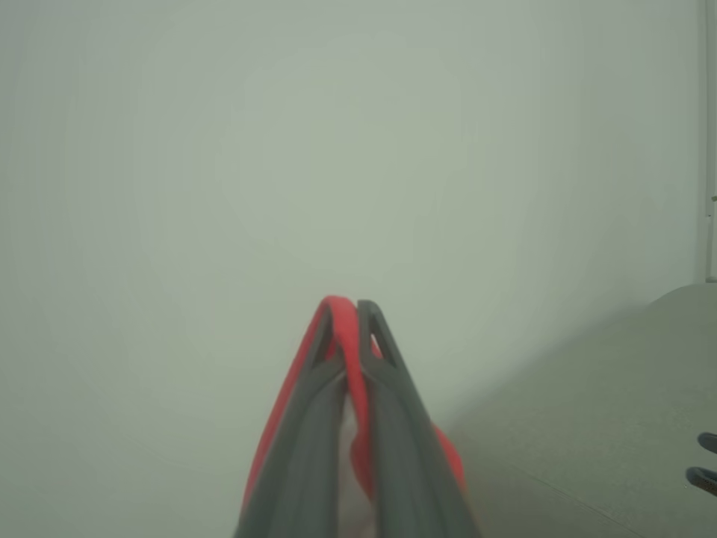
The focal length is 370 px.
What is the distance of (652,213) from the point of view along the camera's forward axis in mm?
1119

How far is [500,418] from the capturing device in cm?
63.0

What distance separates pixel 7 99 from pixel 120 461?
451mm

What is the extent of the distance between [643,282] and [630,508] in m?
0.980

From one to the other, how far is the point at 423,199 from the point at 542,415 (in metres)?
0.432

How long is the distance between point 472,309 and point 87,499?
2.370ft

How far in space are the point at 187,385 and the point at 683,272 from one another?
1.596 metres

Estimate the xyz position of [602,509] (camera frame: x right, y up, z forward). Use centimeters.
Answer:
(29.3, -28.8, 41.0)

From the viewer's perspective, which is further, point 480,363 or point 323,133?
point 480,363

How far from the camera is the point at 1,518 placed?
397 millimetres

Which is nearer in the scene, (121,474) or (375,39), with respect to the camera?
(121,474)

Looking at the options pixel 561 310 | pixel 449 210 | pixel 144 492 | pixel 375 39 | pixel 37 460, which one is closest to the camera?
pixel 37 460

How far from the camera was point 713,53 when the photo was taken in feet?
3.379

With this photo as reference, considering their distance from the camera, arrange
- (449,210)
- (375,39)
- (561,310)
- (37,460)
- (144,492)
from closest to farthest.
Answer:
(37,460) < (144,492) < (375,39) < (449,210) < (561,310)

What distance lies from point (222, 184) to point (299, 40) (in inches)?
9.41

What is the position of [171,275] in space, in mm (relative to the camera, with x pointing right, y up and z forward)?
(-246, -8, 481)

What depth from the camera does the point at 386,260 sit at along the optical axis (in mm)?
658

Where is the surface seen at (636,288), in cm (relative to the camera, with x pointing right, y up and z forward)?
(87.6, -5.9, 111.6)

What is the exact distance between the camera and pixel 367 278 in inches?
25.20

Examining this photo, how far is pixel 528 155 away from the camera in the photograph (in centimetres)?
80.4

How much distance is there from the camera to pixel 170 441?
1.624 ft

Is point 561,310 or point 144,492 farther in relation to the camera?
point 561,310

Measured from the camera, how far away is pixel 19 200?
1.292 feet
